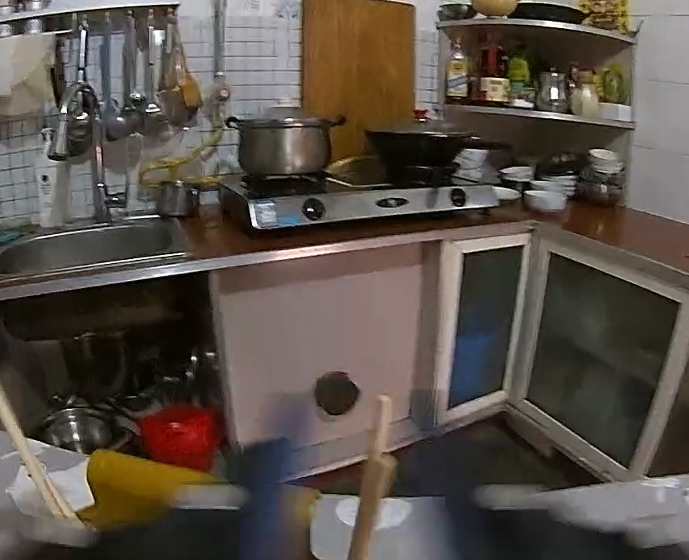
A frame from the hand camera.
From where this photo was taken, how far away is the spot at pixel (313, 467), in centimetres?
I'd say 131.1 centimetres.
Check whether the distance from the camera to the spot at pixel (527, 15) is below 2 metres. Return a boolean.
true
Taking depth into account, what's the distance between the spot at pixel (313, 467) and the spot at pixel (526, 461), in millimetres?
~671 millimetres
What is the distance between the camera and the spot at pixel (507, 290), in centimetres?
Somewhere near 140.2 centimetres.
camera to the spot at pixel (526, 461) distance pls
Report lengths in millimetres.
Roughly 1423 millimetres.
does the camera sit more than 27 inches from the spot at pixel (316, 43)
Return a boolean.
true
